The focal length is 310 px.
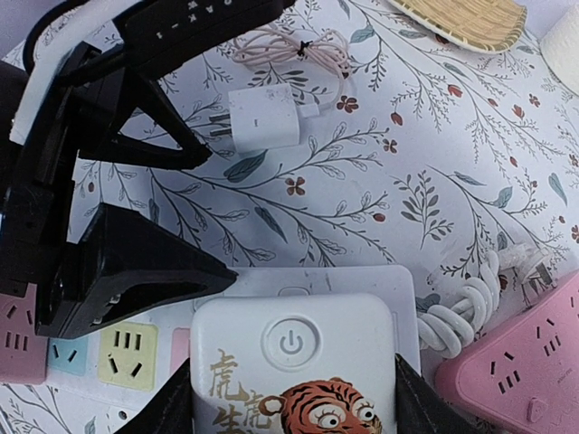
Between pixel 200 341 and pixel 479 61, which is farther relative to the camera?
pixel 479 61

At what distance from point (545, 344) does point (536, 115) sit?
22.0 centimetres

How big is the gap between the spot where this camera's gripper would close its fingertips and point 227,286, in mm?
58

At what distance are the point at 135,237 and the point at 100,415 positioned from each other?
164 millimetres

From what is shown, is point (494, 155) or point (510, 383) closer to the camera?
point (510, 383)

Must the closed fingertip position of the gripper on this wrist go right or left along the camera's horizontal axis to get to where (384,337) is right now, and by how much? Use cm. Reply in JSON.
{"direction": "right", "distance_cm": 2.4}

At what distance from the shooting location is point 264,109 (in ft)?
0.61

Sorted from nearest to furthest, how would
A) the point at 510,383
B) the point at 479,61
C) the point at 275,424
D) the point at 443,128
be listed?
the point at 275,424, the point at 510,383, the point at 443,128, the point at 479,61

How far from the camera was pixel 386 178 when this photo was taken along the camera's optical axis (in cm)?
20.2

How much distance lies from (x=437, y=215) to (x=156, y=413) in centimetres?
19.5

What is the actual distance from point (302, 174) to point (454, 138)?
12.6 centimetres

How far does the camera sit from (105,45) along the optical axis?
0.24m

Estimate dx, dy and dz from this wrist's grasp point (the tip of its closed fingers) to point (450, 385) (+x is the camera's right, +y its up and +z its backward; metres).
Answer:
(0.088, -0.043, -0.045)

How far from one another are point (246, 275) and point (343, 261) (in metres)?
0.06

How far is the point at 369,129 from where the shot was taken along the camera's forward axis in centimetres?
21.4

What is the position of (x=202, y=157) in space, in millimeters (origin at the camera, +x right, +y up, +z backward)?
(-55, 36, -185)

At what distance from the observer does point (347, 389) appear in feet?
0.23

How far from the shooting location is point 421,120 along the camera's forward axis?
218 mm

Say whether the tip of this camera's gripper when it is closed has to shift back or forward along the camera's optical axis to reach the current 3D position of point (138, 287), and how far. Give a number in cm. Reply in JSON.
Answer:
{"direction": "forward", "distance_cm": 1.9}

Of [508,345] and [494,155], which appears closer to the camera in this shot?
[508,345]

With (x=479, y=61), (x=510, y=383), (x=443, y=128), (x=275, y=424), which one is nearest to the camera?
(x=275, y=424)

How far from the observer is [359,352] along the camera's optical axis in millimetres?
75

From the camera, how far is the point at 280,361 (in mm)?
74

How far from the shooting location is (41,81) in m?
0.06

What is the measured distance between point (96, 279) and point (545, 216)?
291mm

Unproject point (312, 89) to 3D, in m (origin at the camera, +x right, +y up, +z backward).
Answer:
(0.017, 0.097, -0.224)

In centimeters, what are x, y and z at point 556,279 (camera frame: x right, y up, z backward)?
(21.3, -5.2, -18.0)
